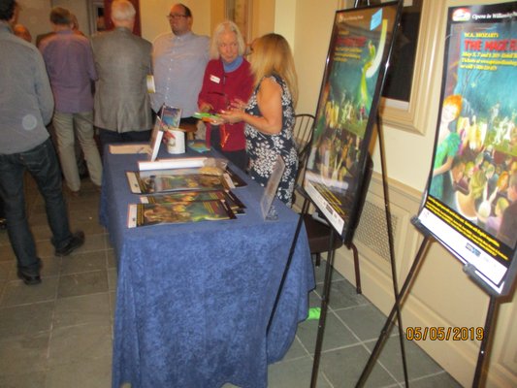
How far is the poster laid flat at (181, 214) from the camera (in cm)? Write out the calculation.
Edge pixels: (128, 216), (229, 207)
Actual size ≈ 37.8 cm
Size in the image = sqrt((229 - 128)^2 + (216 - 207)^2) = 101 px
Focal length ≈ 390 px
Distance = focal length * actual size / size in the image = 390 * 37.8 / 101 = 146.0 cm
